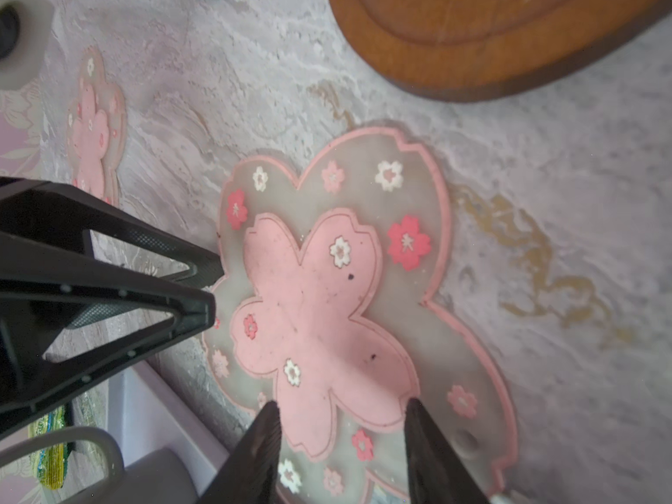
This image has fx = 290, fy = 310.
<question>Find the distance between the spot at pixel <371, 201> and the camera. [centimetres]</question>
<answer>10.4 cm</answer>
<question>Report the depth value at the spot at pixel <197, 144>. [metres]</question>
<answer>0.169 m</answer>
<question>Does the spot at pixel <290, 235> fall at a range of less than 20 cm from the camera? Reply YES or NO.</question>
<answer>YES</answer>
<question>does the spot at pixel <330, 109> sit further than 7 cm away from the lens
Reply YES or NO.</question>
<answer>YES</answer>
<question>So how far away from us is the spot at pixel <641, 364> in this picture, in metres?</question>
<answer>0.065 m</answer>
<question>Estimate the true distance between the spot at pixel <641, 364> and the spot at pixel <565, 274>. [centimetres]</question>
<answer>2.3 cm</answer>
